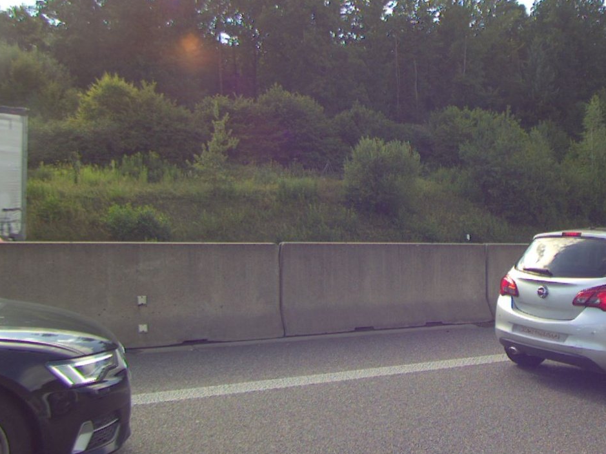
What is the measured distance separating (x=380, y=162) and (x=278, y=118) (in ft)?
35.6

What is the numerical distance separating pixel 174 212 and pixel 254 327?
22.6 metres

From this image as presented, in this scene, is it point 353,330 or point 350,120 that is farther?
point 350,120

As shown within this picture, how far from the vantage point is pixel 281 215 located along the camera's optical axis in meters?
32.3

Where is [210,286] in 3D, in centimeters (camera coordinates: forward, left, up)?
(801, 113, -70)

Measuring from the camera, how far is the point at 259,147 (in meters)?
42.6

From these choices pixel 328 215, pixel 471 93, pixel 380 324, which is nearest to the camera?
pixel 380 324

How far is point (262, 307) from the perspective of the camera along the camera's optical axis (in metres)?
8.26

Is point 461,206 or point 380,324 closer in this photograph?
point 380,324

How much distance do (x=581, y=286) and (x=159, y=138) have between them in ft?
114

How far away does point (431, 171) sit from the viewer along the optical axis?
4259 centimetres

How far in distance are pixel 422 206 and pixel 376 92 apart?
3583 cm

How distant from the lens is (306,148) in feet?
140

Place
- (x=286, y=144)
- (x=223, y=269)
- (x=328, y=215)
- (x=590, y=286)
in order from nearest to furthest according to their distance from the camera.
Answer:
1. (x=590, y=286)
2. (x=223, y=269)
3. (x=328, y=215)
4. (x=286, y=144)

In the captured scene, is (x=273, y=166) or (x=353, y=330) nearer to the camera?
(x=353, y=330)

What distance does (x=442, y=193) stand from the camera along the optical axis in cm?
3888

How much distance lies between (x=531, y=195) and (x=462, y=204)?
16.5 ft

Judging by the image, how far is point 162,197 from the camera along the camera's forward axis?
30.7m

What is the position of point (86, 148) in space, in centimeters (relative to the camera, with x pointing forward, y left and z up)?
(1740, 568, 201)

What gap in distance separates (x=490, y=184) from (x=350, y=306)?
32296 mm

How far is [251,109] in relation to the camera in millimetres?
42114

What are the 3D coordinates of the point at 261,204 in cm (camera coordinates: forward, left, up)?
(3265, 204, 113)

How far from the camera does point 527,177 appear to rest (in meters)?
39.2
